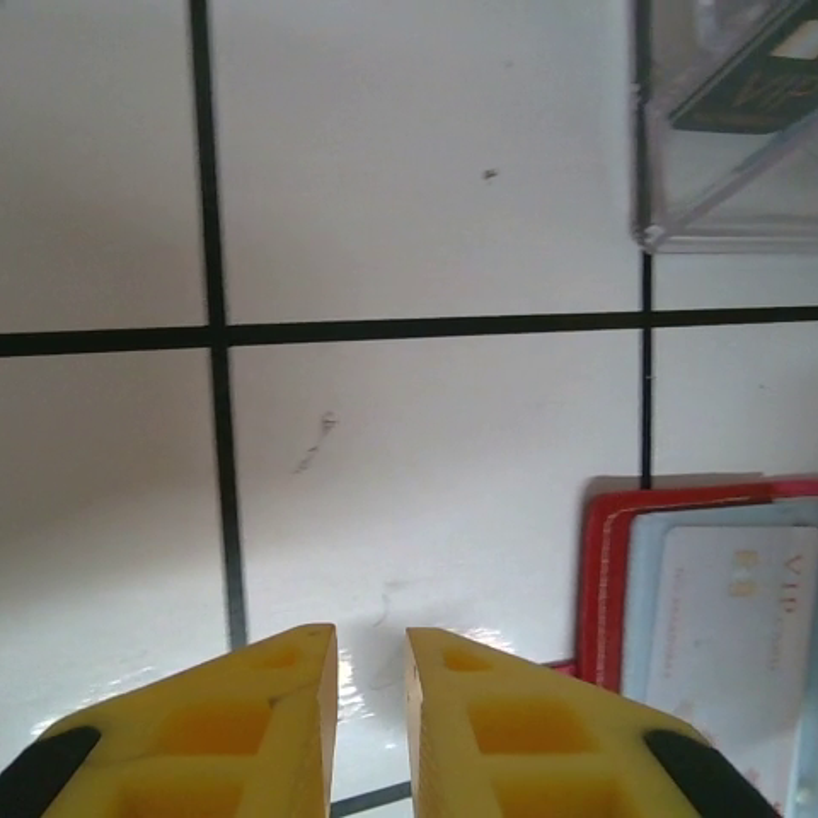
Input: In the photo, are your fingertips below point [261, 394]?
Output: Yes.
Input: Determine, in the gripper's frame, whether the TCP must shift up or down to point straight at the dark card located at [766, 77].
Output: Up.
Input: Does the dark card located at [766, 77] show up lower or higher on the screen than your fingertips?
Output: Higher.
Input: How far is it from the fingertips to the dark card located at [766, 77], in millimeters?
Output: Approximately 140 mm.
